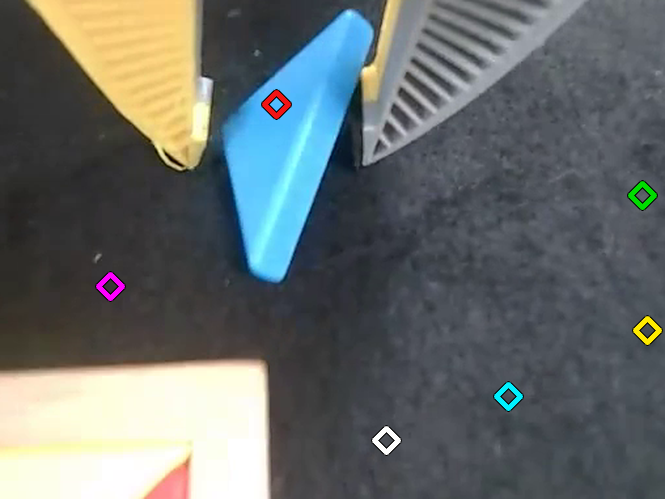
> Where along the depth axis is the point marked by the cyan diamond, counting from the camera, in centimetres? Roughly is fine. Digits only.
10
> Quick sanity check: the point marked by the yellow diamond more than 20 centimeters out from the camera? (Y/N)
N
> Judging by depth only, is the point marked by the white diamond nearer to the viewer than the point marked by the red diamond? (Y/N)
Y
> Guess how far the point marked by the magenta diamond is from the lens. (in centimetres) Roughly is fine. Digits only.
11
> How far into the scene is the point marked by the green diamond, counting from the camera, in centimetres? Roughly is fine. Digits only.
12
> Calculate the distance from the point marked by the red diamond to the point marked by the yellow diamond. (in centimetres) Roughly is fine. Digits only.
8
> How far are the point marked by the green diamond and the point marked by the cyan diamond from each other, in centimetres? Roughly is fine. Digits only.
5
